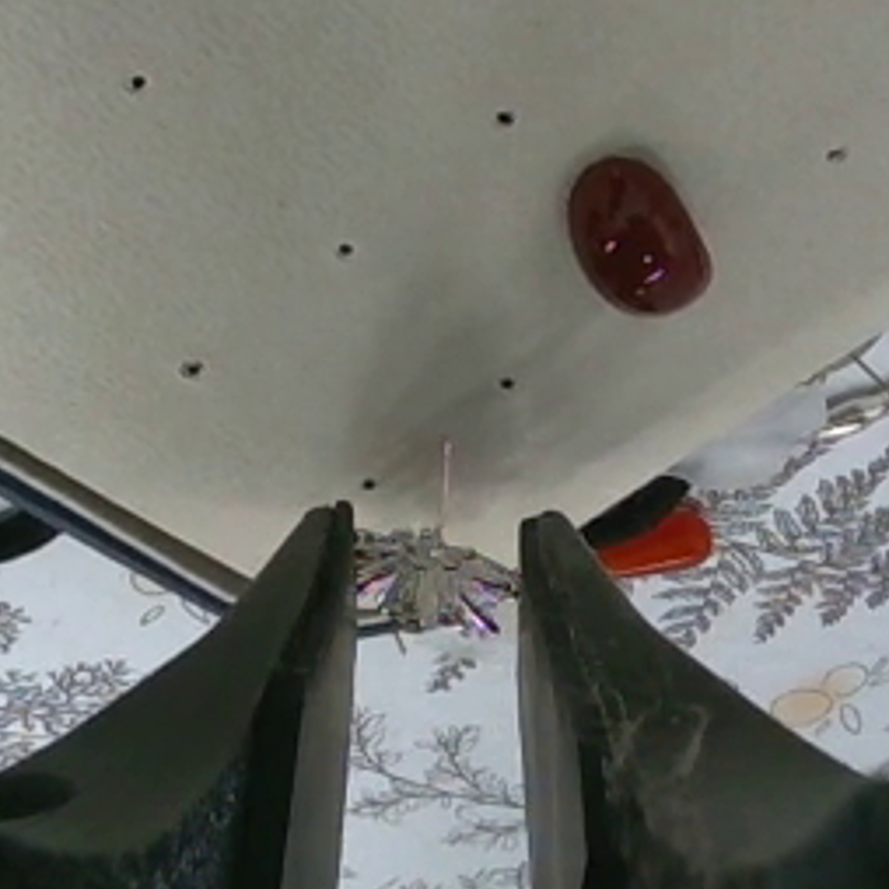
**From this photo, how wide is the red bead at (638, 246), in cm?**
1.1 cm

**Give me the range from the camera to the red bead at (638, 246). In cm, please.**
12.9 cm

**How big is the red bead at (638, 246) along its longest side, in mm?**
16 mm

